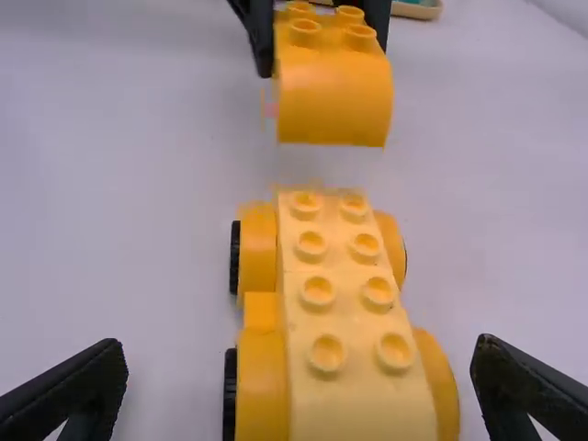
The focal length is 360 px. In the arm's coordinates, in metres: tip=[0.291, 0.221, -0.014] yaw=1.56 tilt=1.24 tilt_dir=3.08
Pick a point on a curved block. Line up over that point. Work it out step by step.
Curved block: pixel (333, 96)
Spot straight below the gripper: (297, 356)
Error right in the picture ~ 0.003 m
Error up in the picture ~ 0.057 m
Picture right, in the arm's axes = (cos(yaw), sin(yaw)) = (cos(1.56), sin(1.56)) = (0.011, 1.000)
Picture up, in the arm's axes = (-sin(yaw), cos(yaw)) = (-1.000, 0.011)
Move = error right * picture right + error up * picture up = 0.003 * (0.011, 1.000) + 0.057 * (-1.000, 0.011) = (-0.057, 0.004) m
Target = tip + move = (0.291, 0.221) + (-0.057, 0.004) = (0.234, 0.225) m
Length of the move = sqrt((-0.057)**2 + 0.004**2) = 0.057 m
Lined up to begin with (within 0.02 m)? 0.057 >= 0.02, so no
